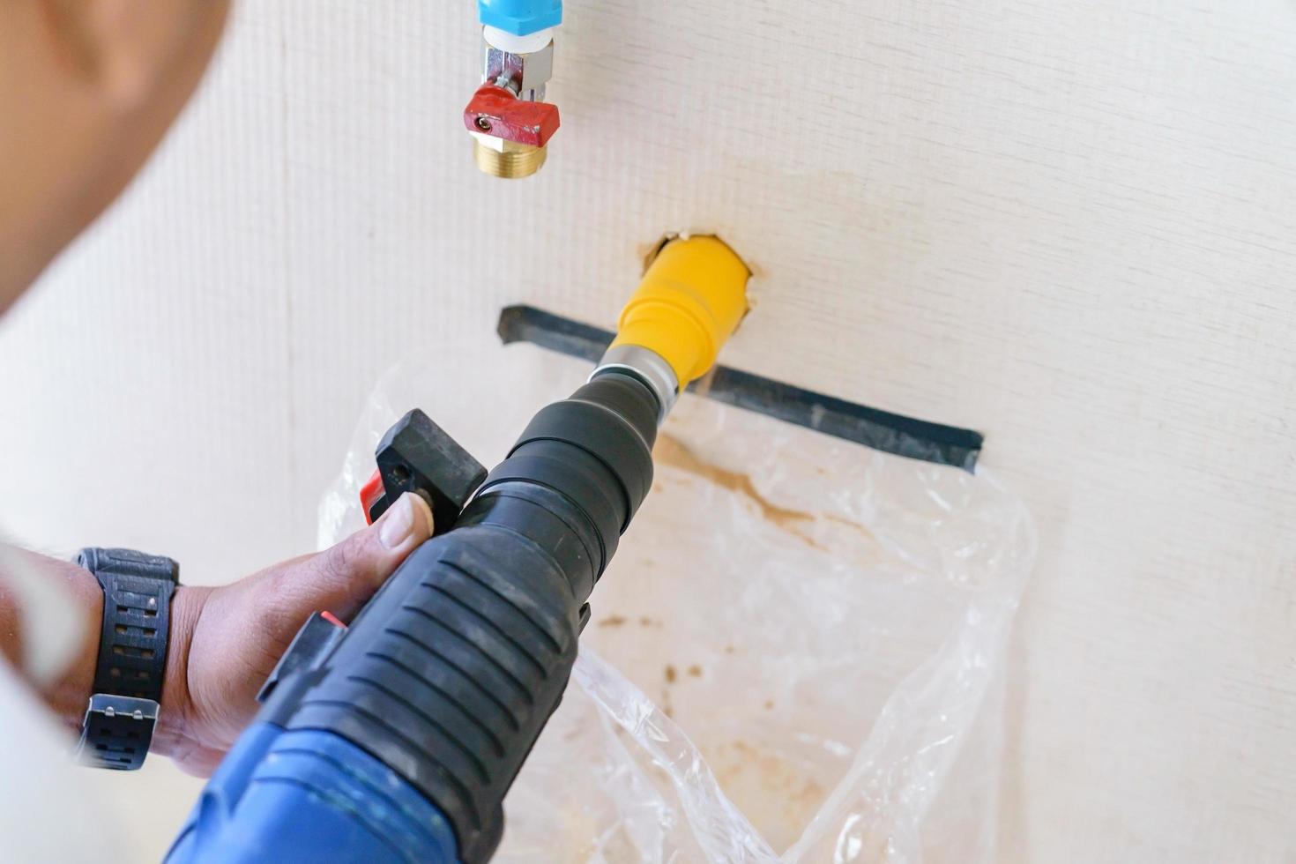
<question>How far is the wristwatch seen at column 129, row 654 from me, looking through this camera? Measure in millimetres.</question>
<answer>599 millimetres</answer>
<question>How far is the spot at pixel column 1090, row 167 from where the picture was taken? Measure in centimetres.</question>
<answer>57.3 centimetres</answer>
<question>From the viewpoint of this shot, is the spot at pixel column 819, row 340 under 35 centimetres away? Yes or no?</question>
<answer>No</answer>
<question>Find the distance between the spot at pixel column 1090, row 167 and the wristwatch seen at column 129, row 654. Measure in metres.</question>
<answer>0.367 metres</answer>
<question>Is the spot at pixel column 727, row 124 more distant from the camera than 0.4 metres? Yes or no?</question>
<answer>Yes</answer>
